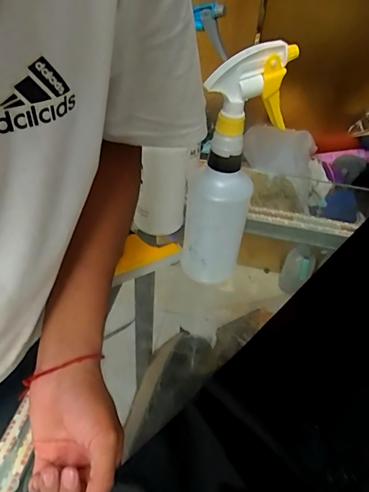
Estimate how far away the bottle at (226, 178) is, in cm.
50.1
